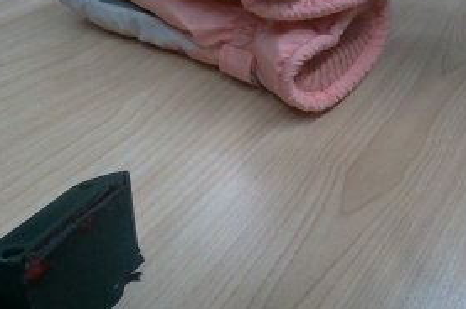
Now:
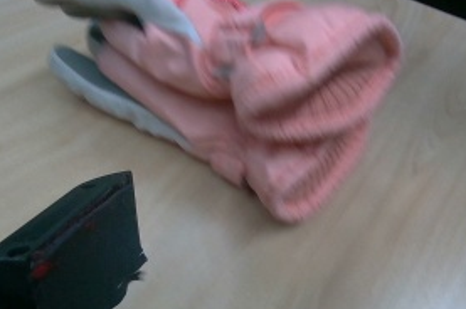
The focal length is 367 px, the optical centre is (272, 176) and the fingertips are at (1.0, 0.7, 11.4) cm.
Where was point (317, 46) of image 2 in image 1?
out of view
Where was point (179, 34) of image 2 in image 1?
out of view
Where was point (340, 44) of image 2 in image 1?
out of view
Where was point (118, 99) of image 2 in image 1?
[122, 11]
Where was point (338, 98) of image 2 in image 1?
out of view
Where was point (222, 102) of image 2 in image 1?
out of view
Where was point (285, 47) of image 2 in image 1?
out of view
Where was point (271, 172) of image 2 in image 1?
[281, 46]
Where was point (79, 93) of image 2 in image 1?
[81, 9]
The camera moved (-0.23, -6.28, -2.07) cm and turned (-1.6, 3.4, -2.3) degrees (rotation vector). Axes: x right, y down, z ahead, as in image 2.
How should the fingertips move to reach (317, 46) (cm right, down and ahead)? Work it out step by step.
Match in image 1: out of view, so can't triangulate
Depth by eye ≈ 15.9 cm
Right of the camera = (x - centre x) × depth / focal length = (317 - 272) × 15.9 / 367 = 1.9 cm
Down from the camera = (y - centre y) × depth / focal length = (46 - 176) × 15.9 / 367 = -5.6 cm
From the fingertips = (right, down, depth) - fingertips = (1.9, -5.6, 15.9) - (1.0, 0.7, 11.4) = (0.9, -6.3, 4.5) cm
If I closed now, would that point be between the fingertips? no
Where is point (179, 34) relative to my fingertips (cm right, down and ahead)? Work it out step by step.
Match in image 1: out of view, so can't triangulate
Depth by eye ≈ 17.9 cm
Right of the camera = (x - centre x) × depth / focal length = (179 - 272) × 17.9 / 367 = -4.5 cm
Down from the camera = (y - centre y) × depth / focal length = (34 - 176) × 17.9 / 367 = -6.9 cm
From the fingertips = (right, down, depth) - fingertips = (-4.5, -6.9, 17.9) - (1.0, 0.7, 11.4) = (-5.5, -7.6, 6.5) cm
If I closed now, would that point be between the fingertips? no
